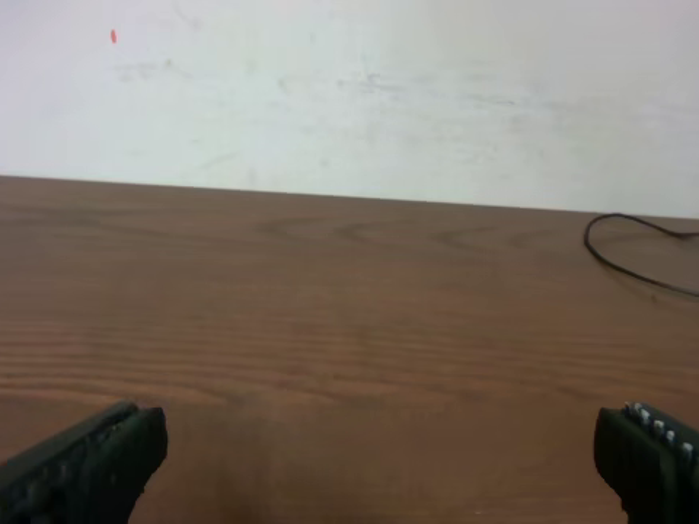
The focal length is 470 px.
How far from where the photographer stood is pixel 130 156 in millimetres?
582

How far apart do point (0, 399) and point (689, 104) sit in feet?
2.530

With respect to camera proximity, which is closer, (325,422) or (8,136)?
(325,422)

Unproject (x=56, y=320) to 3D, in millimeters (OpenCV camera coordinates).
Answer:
(-221, 45, 372)

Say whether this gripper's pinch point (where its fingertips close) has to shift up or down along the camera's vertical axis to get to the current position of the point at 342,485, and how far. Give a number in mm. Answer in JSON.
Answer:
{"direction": "down", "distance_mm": 93}

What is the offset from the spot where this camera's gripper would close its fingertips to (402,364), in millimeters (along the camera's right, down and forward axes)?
(35, 44, 264)

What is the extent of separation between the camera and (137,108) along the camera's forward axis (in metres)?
0.555

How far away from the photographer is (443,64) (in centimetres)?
54.5

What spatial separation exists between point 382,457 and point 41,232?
403 millimetres

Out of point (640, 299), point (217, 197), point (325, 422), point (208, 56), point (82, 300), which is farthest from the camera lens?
point (217, 197)

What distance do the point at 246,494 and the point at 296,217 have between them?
0.347m

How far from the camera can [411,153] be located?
59.6cm

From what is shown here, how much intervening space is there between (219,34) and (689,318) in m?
0.571

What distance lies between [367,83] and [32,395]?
1.443 ft

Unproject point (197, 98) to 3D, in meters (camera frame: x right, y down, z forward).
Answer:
(-0.172, -0.187, 0.552)

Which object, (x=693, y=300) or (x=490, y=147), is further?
(x=490, y=147)

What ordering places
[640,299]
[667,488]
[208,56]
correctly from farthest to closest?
[208,56] → [640,299] → [667,488]

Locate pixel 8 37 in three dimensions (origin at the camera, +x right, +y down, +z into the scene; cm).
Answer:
(-35.4, -23.4, 51.5)

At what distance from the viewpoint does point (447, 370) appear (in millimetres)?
356

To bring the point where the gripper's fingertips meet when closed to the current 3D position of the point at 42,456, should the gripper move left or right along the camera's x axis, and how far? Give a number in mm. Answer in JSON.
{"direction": "left", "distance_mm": 51}

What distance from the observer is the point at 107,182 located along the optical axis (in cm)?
59.5

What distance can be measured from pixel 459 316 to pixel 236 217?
277 mm

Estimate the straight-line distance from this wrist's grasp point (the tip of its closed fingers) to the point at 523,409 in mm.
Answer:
270

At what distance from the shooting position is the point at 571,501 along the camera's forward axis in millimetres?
267

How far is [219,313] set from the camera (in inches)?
15.55

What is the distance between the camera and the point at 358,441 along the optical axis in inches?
11.64
